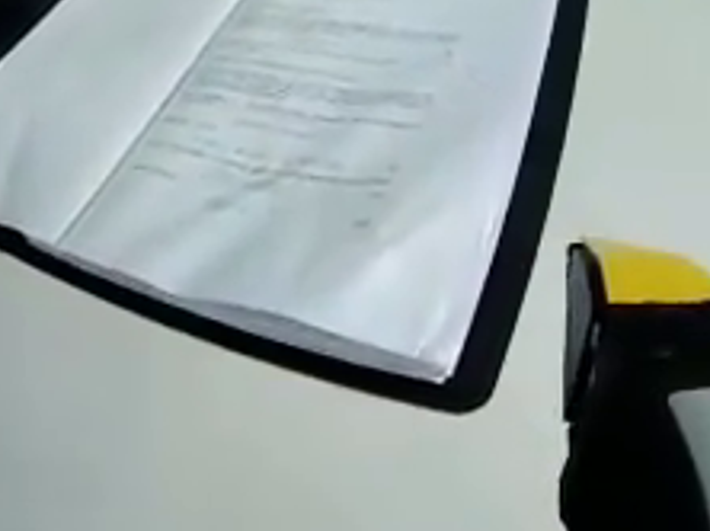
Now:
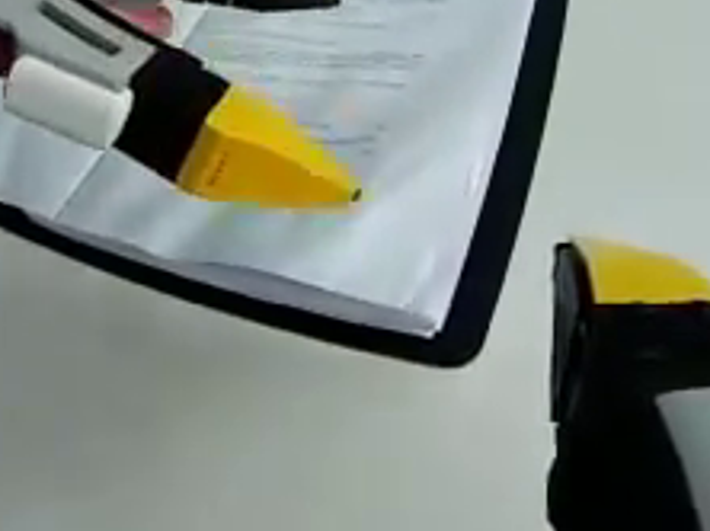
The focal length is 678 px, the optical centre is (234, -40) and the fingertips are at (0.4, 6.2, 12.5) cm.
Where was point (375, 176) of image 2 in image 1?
[386, 220]
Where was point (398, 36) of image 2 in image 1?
[408, 74]
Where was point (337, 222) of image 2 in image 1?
[347, 265]
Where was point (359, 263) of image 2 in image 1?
[370, 308]
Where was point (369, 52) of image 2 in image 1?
[379, 89]
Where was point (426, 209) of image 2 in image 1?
[439, 256]
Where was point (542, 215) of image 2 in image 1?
[552, 263]
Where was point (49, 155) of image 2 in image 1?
[49, 178]
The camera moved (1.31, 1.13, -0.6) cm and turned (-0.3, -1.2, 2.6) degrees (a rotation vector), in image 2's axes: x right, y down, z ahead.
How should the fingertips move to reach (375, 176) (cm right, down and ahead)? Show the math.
Match in image 1: (386, 220)
Lens distortion: too large to triangulate
Depth ≈ 24.2 cm
Right of the camera ≈ 5.3 cm
Down from the camera ≈ 8.1 cm
From the fingertips = (right, down, depth) − fingertips = (5.3, 8.1, 24.2) − (0.4, 6.2, 12.5) = (4.9, 1.9, 11.7) cm
Between the fingers? no
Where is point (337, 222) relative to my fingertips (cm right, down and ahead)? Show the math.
Match in image 1: (347, 265)
Lens distortion: too large to triangulate
Depth ≈ 23.0 cm
Right of the camera ≈ 3.7 cm
Down from the camera ≈ 9.5 cm
From the fingertips = (right, down, depth) − fingertips = (3.7, 9.5, 23.0) − (0.4, 6.2, 12.5) = (3.3, 3.3, 10.5) cm
Between the fingers? no
